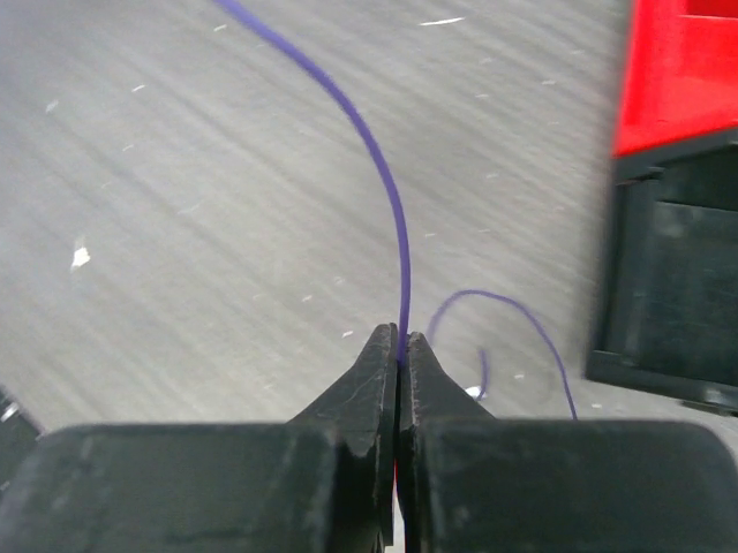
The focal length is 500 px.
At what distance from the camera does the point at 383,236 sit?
12.25 inches

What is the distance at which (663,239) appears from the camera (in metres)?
0.271

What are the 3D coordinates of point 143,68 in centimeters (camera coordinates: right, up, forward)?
(-16.2, 15.1, 37.5)

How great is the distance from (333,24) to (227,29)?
0.258 ft

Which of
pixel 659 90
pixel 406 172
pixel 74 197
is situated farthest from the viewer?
pixel 74 197

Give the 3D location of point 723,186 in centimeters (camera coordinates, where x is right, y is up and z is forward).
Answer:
(18.2, 4.7, 24.0)

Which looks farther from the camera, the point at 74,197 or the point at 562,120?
the point at 74,197

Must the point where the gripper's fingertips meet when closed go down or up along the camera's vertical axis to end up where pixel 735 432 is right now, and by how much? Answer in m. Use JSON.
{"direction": "down", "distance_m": 0.064}

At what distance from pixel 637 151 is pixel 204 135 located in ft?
0.899

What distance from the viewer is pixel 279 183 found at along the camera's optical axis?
33.4cm

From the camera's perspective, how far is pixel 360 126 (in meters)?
0.328

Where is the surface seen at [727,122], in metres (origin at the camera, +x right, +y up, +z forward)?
(0.158, 0.068, 0.207)

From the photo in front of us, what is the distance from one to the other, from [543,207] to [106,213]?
0.293 m

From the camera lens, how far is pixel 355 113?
0.331 m

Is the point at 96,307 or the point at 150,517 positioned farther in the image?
the point at 96,307

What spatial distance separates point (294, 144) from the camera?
336 millimetres

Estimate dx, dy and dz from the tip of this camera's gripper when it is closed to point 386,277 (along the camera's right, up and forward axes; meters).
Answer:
(0.002, 0.019, 0.157)

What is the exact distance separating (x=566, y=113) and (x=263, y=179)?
0.198 m

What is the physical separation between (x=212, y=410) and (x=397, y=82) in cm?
24.1

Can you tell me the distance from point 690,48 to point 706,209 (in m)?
0.101

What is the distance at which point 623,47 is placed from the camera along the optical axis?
298mm

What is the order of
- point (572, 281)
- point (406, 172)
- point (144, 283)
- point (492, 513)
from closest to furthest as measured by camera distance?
1. point (492, 513)
2. point (572, 281)
3. point (406, 172)
4. point (144, 283)

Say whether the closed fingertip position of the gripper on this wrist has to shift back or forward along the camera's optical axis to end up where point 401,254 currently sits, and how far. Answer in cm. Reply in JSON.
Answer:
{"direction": "forward", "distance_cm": 15.8}

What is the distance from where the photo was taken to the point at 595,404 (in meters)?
0.266

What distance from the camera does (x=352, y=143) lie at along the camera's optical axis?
1.074ft

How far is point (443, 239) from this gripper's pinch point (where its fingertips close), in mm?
164

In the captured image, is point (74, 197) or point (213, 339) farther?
point (74, 197)
